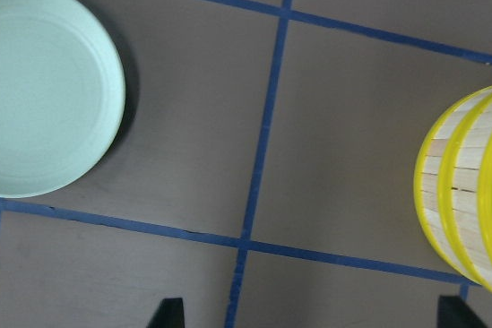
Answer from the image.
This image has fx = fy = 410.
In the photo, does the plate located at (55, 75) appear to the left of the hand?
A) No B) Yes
B) Yes
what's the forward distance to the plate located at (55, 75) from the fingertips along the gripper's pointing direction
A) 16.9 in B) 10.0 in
B) 10.0 in
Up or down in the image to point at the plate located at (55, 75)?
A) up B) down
A) up
